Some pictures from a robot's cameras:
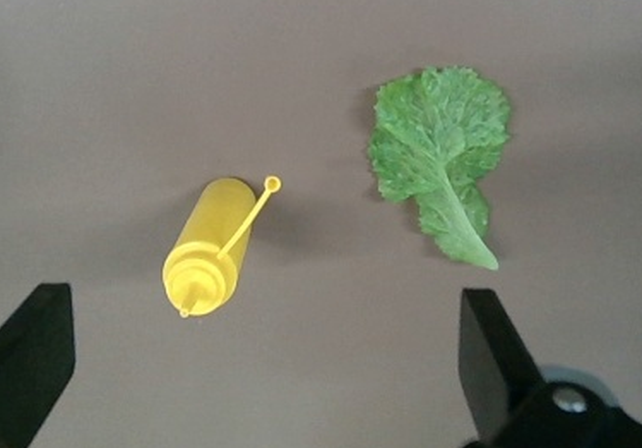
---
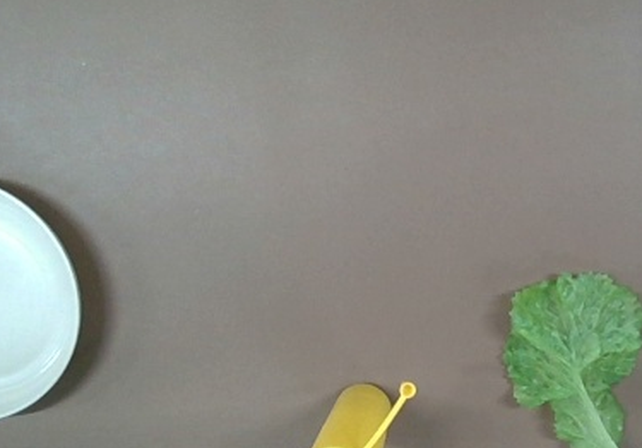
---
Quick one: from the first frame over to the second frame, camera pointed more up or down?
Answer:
Up
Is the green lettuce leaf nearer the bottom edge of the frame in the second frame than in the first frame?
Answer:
Yes
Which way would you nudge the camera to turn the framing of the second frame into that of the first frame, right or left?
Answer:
Right
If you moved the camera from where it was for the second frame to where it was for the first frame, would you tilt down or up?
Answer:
Down
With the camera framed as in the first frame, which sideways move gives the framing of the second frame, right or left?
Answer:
Left
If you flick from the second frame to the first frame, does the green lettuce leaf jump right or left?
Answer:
Left
